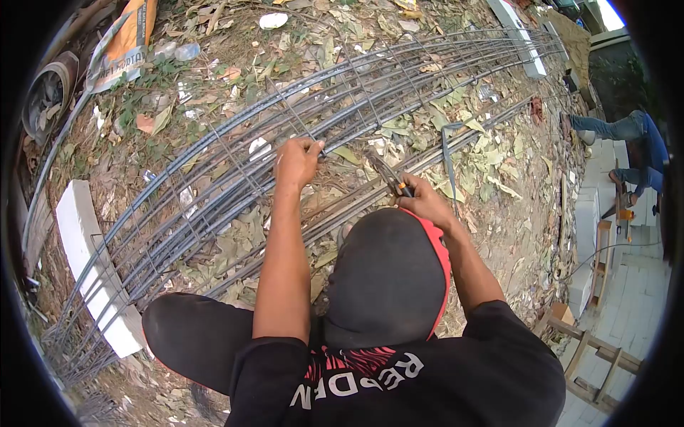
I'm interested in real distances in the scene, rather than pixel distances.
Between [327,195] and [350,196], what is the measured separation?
0.200ft

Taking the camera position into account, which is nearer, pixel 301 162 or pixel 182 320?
pixel 182 320

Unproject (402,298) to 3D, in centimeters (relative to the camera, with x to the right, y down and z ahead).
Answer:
(4.8, 7.0, 16.4)

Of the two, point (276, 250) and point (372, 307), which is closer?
point (372, 307)

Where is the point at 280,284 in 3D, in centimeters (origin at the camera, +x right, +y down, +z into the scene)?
(-8.9, 10.3, 29.1)

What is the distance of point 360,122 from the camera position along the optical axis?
22.34 inches

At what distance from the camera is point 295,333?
265mm

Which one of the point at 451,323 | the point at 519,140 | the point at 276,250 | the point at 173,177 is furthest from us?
the point at 519,140

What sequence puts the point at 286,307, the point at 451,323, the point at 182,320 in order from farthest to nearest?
the point at 451,323
the point at 286,307
the point at 182,320

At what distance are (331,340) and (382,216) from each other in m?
0.197

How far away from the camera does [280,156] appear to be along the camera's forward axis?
0.385 metres

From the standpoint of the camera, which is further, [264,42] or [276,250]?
[264,42]

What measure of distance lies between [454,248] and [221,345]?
16.28 inches

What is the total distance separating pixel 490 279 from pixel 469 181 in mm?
446

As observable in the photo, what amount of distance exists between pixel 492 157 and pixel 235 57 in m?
0.976

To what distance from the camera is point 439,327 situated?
66.6cm

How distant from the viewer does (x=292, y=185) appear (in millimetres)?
351

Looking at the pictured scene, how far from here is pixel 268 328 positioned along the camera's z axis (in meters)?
0.256

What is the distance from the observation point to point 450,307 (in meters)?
0.665

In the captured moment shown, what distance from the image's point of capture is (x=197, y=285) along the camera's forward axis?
49.7 centimetres

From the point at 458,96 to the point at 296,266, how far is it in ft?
2.568

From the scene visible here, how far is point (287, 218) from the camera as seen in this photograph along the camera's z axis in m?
0.337

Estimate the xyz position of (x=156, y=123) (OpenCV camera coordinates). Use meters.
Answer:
(-0.549, -0.262, 0.430)
